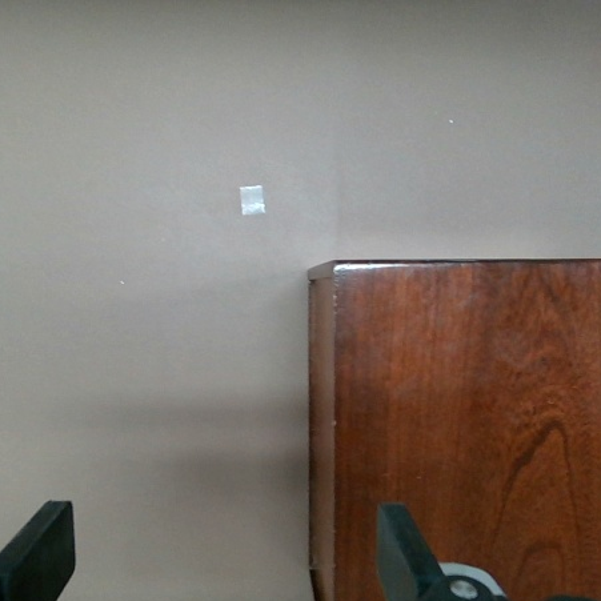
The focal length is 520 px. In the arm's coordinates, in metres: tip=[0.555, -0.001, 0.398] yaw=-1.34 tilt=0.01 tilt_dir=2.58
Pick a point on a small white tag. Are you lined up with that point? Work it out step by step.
Small white tag: pixel (251, 193)
Where the gripper would land: (254, 347)
Error right in the image ≈ 0.000 m
Error up in the image ≈ 0.164 m
Image right, in the arm's axes = (cos(yaw), sin(yaw)) = (cos(-1.34), sin(-1.34)) = (0.229, -0.973)
Image up, in the arm's axes = (-sin(yaw), cos(yaw)) = (0.973, 0.229)
Move = error right · image right + error up · image up = 0.000 · (0.229, -0.973) + 0.164 · (0.973, 0.229) = (0.160, 0.038) m
Goal = tip + move = (0.555, -0.001) + (0.160, 0.038) = (0.715, 0.037) m
Length of the move = √(0.160² + 0.038²) = 0.164 m
Lined up (within 0.02 m)? 0.164 ≥ 0.02, so no
